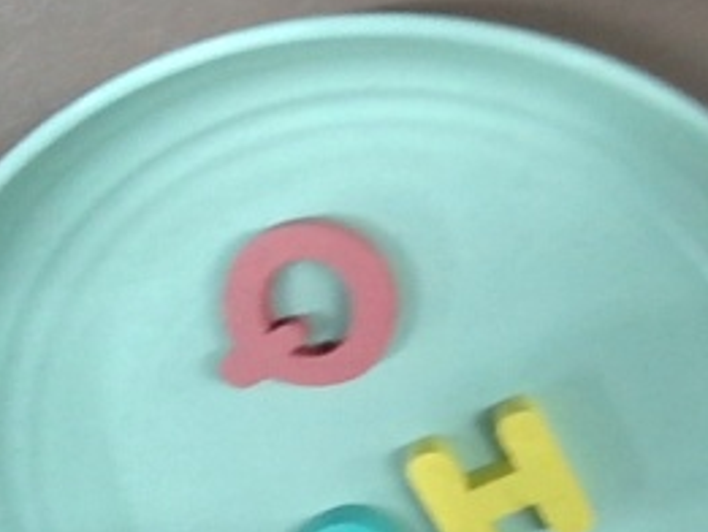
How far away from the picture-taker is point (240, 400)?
21.8 centimetres

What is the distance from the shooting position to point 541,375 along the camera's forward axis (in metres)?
0.209

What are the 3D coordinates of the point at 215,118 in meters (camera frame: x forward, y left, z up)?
(0.196, 0.024, 0.026)

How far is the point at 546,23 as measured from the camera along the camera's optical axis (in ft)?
0.635

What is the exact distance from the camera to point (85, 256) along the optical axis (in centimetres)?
21.0

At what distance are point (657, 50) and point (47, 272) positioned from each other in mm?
122

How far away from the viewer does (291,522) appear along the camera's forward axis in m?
0.226

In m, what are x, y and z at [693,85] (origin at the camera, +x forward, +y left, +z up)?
(0.194, -0.063, 0.033)

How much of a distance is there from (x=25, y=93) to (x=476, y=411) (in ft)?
0.342

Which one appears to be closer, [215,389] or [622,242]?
[622,242]

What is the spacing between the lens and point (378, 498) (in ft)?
0.726

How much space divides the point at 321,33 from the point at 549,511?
0.336 ft

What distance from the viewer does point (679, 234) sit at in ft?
0.637

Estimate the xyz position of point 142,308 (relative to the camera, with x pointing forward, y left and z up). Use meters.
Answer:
(0.215, 0.041, -0.009)

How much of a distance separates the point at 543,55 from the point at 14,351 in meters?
0.119

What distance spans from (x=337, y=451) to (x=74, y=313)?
59 mm

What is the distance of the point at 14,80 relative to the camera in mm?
207

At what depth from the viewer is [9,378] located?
8.57 inches
